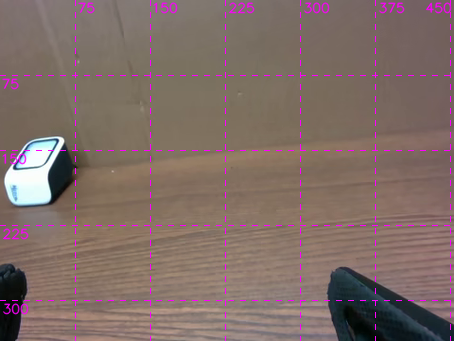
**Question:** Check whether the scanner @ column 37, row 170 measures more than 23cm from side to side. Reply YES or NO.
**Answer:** NO

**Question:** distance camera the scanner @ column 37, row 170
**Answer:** around 54.1cm

